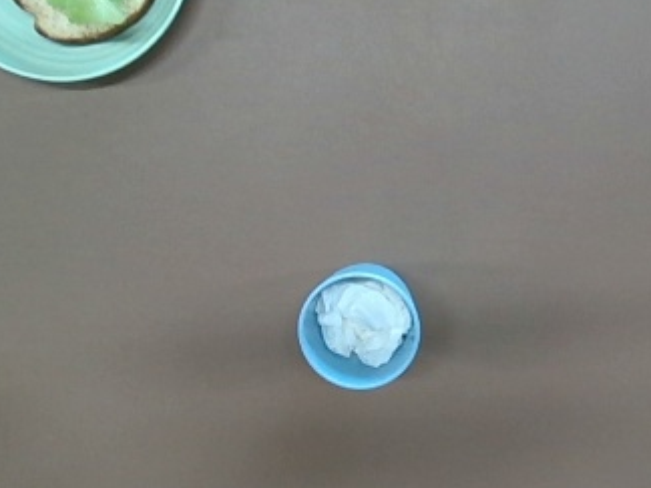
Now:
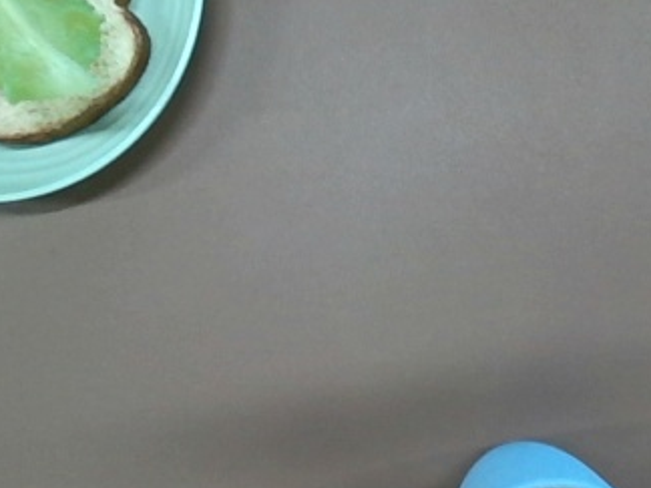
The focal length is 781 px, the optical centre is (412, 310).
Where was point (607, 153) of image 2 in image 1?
[442, 90]
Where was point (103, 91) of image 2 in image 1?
[126, 17]
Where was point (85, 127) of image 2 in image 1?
[112, 37]
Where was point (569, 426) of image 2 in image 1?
[403, 260]
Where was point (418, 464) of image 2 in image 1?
[308, 274]
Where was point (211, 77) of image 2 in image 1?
[195, 12]
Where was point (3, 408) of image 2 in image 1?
[48, 213]
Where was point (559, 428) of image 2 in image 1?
[396, 260]
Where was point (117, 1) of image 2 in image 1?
out of view
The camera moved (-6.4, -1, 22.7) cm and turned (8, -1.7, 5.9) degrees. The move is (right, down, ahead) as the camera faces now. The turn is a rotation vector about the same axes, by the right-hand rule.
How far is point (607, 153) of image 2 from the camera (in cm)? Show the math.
In image 1: (442, 90)
Lens distortion: small
Without the rotation = (442, 90) rotated by (-8, 1.7, -5.9) degrees = (447, 201)
Disparity in x = 447 - 607 = -160 px
Pixels from centre = 447 - 412 = 35 px
Depth = (focal length · move right - pixels from centre · move ahead) / disparity = (781 · (-6.4) - 35 · 22.7) / (-160) = (-4998.4 - 794.5) / (-160) = -5792.9 / (-160) = 36.2 cm
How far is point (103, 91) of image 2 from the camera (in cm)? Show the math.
In image 1: (126, 17)
Lens distortion: small
Without the rotation = (126, 17) rotated by (-8, 1.7, -5.9) degrees = (141, 166)
Disparity in y = 166 - 91 = 75 px
Pixels from centre = 166 - 310 = -144 px
Depth = (focal length · move down - pixels from centre · move ahead) / disparity = (781 · (-1) - (-144) · 22.7) / 75 = (-781 - (-3268.8)) / 75 = 2487.8 / 75 = 33.2 cm
